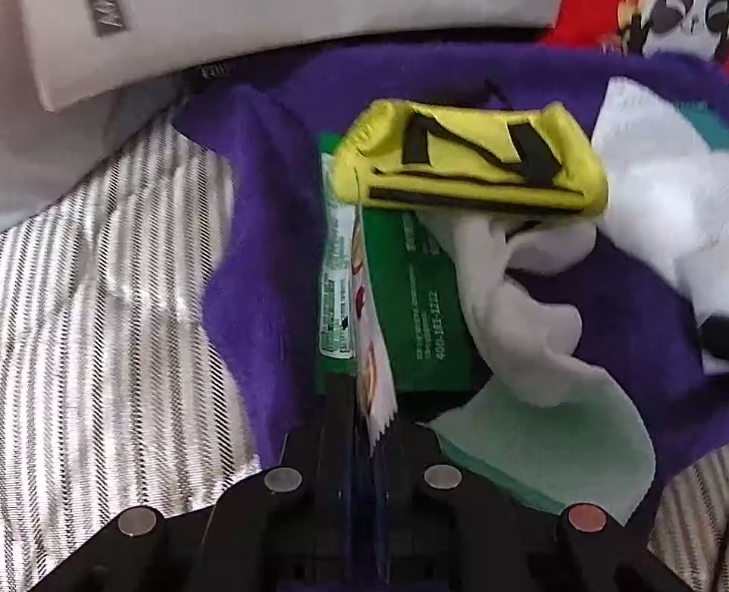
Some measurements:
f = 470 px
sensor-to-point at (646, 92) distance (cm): 17.1
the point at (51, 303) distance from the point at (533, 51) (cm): 27.3
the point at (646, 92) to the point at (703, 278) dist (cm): 8.9
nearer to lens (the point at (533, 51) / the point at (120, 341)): point at (120, 341)
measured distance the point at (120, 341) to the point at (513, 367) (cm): 14.2
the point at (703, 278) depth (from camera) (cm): 15.0
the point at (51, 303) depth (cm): 17.0
